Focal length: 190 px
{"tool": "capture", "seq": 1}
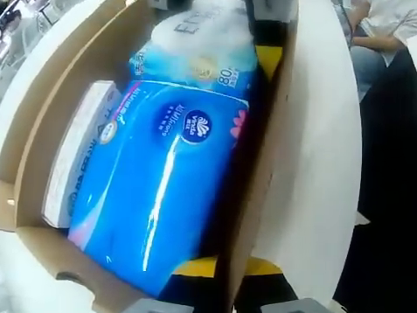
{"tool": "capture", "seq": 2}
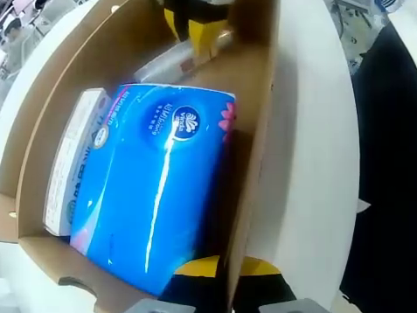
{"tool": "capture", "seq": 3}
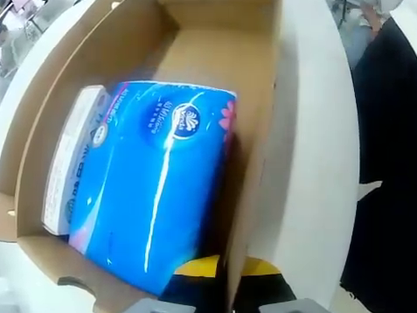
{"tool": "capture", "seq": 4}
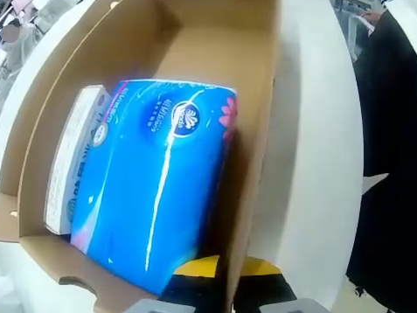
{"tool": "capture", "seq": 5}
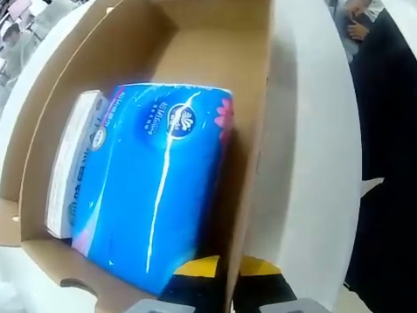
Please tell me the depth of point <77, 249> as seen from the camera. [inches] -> roughly 3.8 in
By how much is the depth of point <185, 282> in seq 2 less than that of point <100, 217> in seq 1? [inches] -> 1.1 in
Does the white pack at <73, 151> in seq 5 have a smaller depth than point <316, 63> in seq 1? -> yes
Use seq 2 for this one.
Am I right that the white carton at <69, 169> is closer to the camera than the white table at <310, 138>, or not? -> yes
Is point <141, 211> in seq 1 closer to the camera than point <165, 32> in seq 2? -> yes
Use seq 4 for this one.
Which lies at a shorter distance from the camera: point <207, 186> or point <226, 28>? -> point <207, 186>
